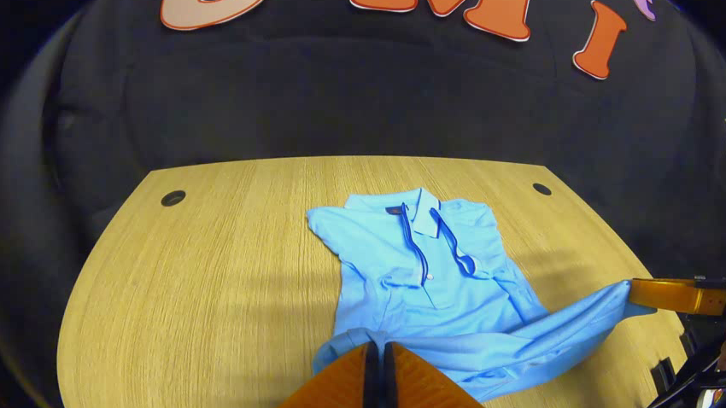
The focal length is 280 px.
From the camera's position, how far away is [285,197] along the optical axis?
0.500 m

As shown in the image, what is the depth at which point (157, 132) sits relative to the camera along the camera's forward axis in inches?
19.91

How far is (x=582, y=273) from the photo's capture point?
1.164 feet

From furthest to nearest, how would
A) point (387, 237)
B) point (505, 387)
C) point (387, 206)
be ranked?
point (387, 206) → point (387, 237) → point (505, 387)

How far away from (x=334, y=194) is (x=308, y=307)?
27.1 centimetres

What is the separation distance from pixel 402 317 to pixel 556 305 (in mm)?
240

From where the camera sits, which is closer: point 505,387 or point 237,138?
point 505,387

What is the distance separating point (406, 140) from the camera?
617 mm

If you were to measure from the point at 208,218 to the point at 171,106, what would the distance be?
329 millimetres

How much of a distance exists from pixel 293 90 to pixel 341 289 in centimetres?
43.5

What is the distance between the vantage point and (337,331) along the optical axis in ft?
0.855

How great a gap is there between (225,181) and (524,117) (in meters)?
0.720

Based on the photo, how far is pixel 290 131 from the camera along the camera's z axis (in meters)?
0.569

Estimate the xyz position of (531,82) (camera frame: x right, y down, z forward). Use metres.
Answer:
(0.373, -0.330, 0.479)

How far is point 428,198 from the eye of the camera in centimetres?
49.4

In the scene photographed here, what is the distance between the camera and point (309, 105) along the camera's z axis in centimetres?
52.7

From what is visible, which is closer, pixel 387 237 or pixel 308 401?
pixel 308 401

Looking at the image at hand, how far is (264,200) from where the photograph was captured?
19.26 inches

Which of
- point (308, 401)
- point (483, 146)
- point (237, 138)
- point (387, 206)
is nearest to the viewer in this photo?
point (308, 401)

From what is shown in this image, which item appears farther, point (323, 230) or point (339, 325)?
point (323, 230)

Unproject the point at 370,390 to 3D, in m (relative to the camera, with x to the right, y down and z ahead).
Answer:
(0.002, 0.085, 0.086)

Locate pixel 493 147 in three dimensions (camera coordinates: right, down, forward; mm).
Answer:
(340, -178, 652)

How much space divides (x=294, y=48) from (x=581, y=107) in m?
0.709
